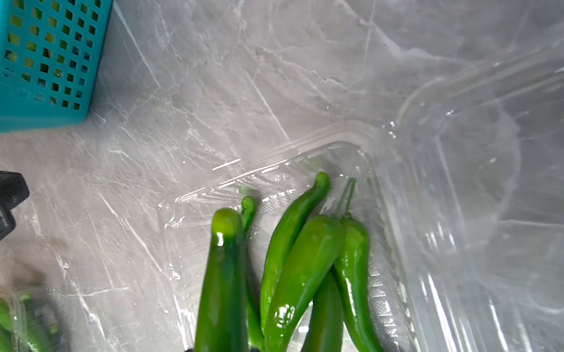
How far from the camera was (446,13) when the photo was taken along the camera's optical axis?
188mm

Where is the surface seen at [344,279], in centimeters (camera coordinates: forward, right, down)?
(17.3, 3.4, 5.6)

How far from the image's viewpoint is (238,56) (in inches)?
8.64

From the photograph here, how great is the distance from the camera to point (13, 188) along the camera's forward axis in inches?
5.76

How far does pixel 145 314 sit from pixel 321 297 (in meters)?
0.167

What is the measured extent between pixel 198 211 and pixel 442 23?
18.9 cm

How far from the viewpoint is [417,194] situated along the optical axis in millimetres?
187

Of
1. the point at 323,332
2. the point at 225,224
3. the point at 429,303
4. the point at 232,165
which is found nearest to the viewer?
the point at 225,224

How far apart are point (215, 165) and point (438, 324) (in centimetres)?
17.0

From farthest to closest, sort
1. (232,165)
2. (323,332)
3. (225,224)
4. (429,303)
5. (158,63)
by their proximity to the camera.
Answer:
(158,63) > (232,165) > (429,303) > (323,332) > (225,224)

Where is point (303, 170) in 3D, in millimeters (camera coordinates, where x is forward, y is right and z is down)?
(204, 12, -3)

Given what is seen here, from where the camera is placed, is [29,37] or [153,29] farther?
[153,29]

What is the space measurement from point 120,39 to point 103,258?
195 millimetres

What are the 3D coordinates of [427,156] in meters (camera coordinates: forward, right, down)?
(0.187, 0.080, -0.009)

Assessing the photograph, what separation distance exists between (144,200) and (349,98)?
0.180 metres

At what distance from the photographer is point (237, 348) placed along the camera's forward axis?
0.251 feet

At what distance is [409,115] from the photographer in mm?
190

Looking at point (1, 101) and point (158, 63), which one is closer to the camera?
point (1, 101)

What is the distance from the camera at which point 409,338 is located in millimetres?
184

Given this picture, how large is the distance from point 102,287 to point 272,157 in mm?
207

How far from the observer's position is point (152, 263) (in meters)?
0.234

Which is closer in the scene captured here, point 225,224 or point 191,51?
point 225,224

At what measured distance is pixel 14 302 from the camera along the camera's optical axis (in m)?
0.211
